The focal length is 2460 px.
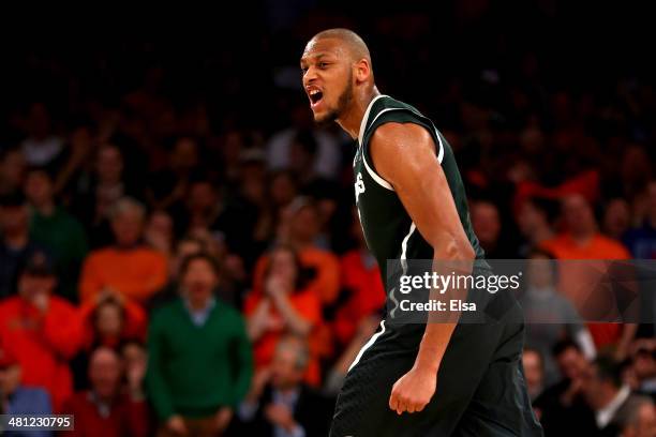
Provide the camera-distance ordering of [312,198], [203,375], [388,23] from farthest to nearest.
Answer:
1. [388,23]
2. [312,198]
3. [203,375]

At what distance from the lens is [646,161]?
18641 mm

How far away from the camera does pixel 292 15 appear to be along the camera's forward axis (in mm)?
23844

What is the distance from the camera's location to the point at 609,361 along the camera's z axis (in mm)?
14680

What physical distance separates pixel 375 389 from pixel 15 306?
26.8 feet

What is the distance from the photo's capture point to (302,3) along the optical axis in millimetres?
23937

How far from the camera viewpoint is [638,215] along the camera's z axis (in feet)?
58.0

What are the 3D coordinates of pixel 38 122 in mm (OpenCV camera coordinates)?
(-2261, -748, 19203)

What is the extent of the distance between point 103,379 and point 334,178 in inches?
204

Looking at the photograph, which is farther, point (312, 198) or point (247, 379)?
point (312, 198)

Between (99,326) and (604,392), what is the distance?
3.16 meters

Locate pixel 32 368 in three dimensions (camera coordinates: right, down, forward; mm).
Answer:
(-1794, 915, 14961)

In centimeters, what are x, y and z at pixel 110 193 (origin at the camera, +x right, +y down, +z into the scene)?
(-156, -18, 1769)

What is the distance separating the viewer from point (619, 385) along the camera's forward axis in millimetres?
14305

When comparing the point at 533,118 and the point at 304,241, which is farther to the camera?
the point at 533,118

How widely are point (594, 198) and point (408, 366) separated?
1136cm

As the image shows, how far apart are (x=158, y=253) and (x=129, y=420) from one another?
82.7 inches

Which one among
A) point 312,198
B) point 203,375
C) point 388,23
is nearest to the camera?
point 203,375

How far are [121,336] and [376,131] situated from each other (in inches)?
325

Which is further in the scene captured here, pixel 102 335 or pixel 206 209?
pixel 206 209

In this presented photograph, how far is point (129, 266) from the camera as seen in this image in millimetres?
16344

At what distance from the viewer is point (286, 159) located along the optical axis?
19484 millimetres

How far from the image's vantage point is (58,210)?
17125 mm
